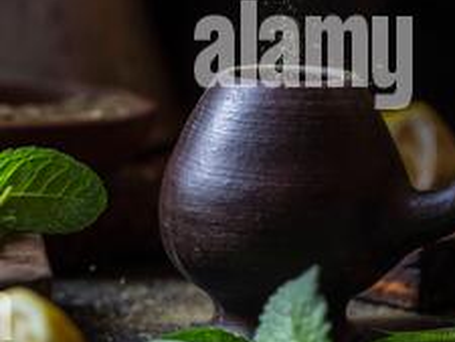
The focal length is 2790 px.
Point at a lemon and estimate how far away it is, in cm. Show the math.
Pixel: (425, 144)
Edges: (405, 110), (445, 183)
Apparent size = √((445 − 405)² + (183 − 110)²) = 83 px
True size ≈ 3.8 cm
Distance from the camera = focal length × true size ÷ apparent size = 2790 × 3.8 ÷ 83 = 127.7 cm
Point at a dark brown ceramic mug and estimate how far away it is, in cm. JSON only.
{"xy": [302, 193], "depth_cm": 95.6}
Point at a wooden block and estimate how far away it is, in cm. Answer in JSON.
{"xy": [443, 274], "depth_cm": 108.5}
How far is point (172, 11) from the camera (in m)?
1.600
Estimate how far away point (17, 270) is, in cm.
96.7
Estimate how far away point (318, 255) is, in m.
0.958
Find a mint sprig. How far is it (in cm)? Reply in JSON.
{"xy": [296, 332], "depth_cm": 88.6}
